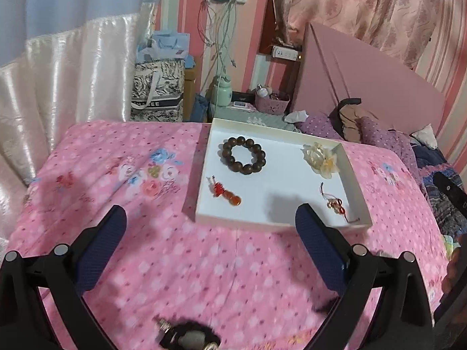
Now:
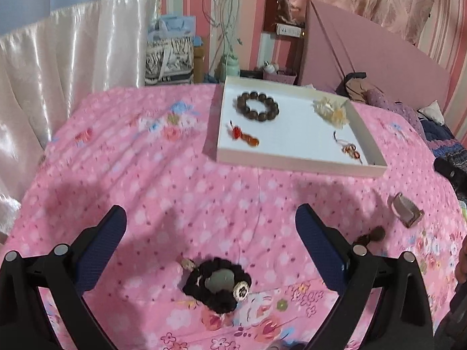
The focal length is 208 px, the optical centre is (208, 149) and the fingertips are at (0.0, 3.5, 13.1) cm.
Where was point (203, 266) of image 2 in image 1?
[177, 327]
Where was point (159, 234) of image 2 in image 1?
[138, 295]
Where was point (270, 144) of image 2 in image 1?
[252, 203]
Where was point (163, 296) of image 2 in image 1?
[142, 347]
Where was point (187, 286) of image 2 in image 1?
[163, 341]
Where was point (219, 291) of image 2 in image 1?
out of view
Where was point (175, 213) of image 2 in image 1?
[152, 276]
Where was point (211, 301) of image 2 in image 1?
out of view
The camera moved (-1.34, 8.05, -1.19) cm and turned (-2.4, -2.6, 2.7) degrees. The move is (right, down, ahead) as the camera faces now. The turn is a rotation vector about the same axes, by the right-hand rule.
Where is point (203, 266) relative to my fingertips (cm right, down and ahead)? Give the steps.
Same point in image 1: (177, 327)
Lens distortion: too large to triangulate
Depth ≈ 19.3 cm
Right of the camera ≈ -0.5 cm
Down from the camera ≈ 12.3 cm
Offset = (right, down, depth) - fingertips = (-0.5, 12.3, 19.3) - (0.0, 3.5, 13.1) = (-0.5, 8.8, 6.2) cm
Would closing now pinch that exact spot? no
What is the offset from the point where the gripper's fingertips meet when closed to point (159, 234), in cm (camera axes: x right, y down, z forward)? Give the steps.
Same point in image 1: (138, 295)
Lens distortion: too large to triangulate
Depth ≈ 23.1 cm
Right of the camera ≈ -6.0 cm
Down from the camera ≈ 10.4 cm
Offset = (right, down, depth) - fingertips = (-6.0, 10.4, 23.1) - (0.0, 3.5, 13.1) = (-6.0, 6.9, 10.0) cm
Would closing now pinch that exact spot? no
